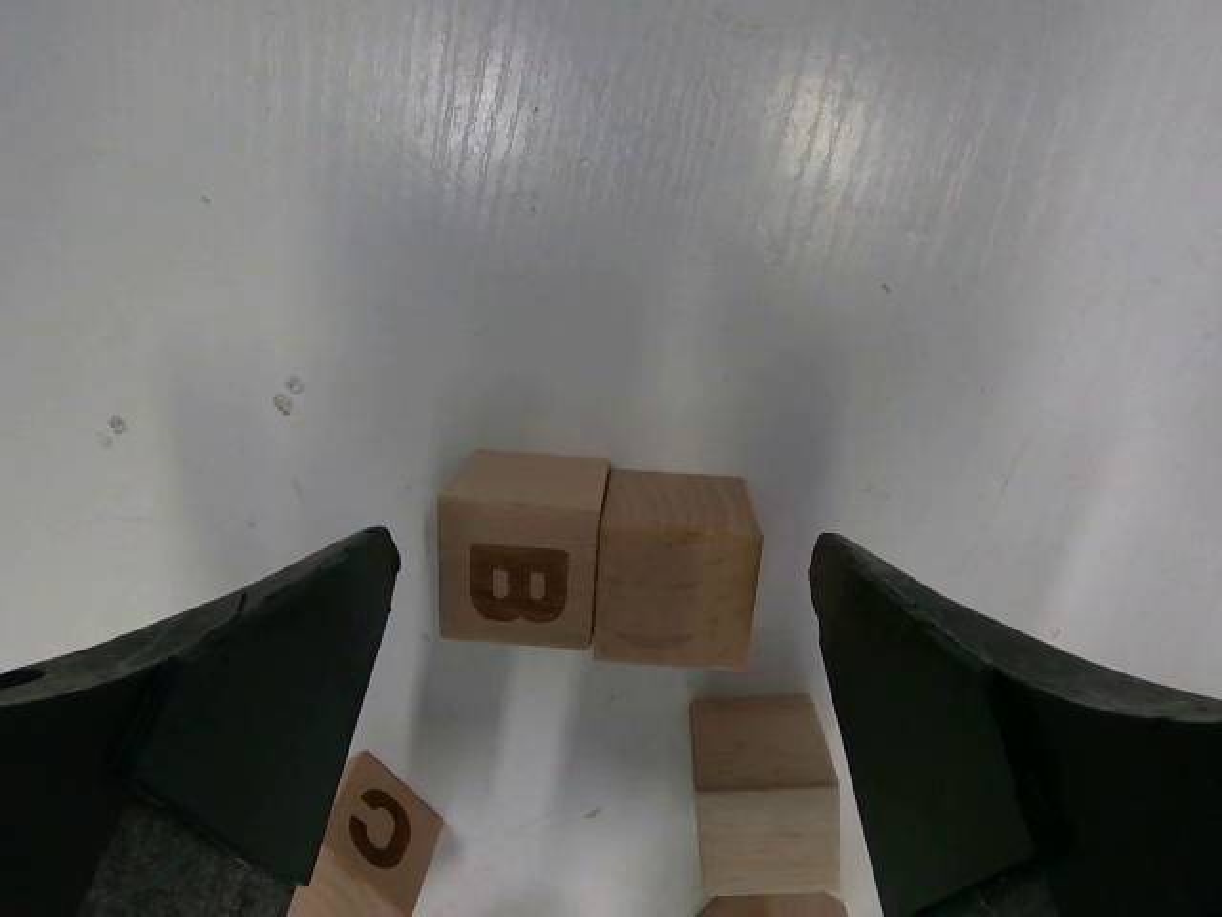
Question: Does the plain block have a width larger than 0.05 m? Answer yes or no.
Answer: no

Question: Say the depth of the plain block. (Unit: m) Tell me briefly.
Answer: The plain block is at a depth of 0.137 m.

